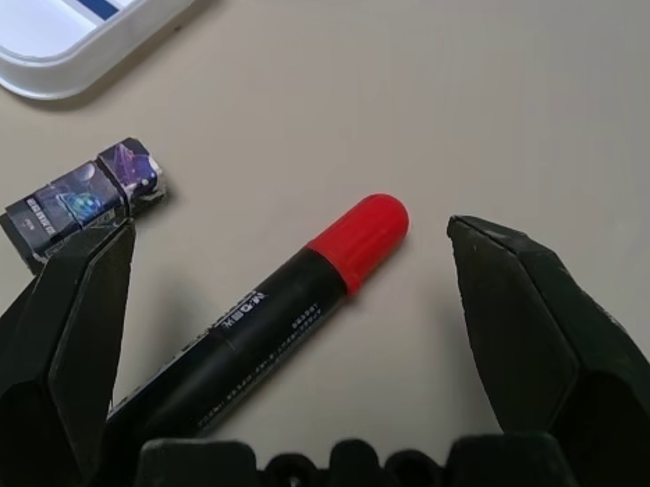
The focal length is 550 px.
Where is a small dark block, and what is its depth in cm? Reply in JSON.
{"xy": [88, 199], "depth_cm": 14.5}
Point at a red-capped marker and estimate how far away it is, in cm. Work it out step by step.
Position in the image: (286, 290)
Opposite edges: (196, 339), (247, 395)
Size in the image = √((247 - 196)² + (395 - 339)²) = 76 px
Actual size ≈ 1.9 cm
Depth = focal length × actual size / size in the image = 550 × 1.9 / 76 = 13.8 cm
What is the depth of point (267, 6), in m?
0.200
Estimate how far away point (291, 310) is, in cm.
13.9
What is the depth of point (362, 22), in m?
0.199
